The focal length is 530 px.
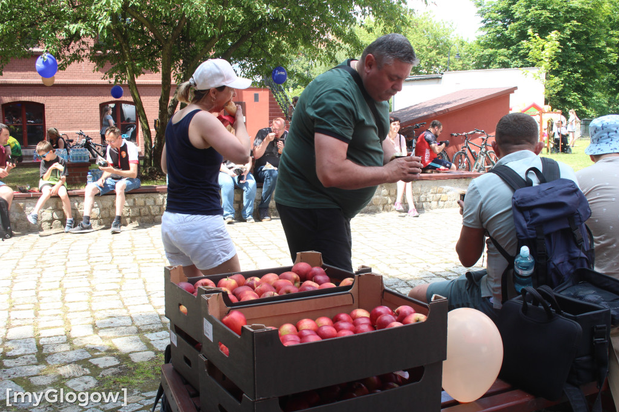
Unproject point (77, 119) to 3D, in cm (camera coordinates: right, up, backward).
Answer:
(-1095, 408, -2481)

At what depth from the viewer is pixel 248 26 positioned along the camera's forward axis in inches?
575

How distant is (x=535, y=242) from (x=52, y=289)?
508 cm

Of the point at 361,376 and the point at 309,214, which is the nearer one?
the point at 361,376

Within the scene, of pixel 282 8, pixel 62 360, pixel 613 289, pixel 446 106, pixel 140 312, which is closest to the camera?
pixel 613 289

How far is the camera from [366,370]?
5.84ft

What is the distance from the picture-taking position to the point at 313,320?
6.90 feet

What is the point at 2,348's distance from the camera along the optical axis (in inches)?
162

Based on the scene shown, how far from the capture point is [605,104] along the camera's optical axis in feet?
154

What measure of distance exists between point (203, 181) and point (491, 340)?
1.85 m

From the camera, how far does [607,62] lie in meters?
45.1

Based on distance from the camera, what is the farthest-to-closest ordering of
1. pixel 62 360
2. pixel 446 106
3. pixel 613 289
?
pixel 446 106 → pixel 62 360 → pixel 613 289

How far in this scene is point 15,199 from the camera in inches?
346

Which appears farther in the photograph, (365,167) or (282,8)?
(282,8)

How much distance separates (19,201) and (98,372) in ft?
20.5

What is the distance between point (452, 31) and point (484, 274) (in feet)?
247

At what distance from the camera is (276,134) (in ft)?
34.8

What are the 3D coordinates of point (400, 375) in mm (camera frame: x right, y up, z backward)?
(343, -635, -1973)

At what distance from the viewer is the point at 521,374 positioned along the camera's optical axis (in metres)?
2.51

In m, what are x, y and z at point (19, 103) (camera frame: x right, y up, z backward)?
(-13.54, 4.78, -24.60)

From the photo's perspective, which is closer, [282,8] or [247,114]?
[282,8]

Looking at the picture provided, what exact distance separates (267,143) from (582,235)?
7.95 meters

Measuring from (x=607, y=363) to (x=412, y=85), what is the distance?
1242 inches
